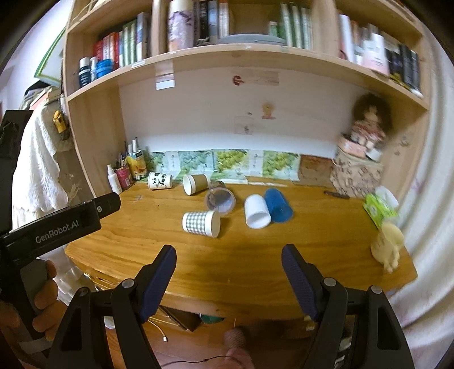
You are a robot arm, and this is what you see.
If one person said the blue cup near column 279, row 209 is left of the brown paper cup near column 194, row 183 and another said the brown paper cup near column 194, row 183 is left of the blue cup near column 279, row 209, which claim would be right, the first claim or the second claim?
the second claim

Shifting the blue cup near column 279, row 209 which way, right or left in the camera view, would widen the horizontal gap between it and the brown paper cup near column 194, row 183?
right

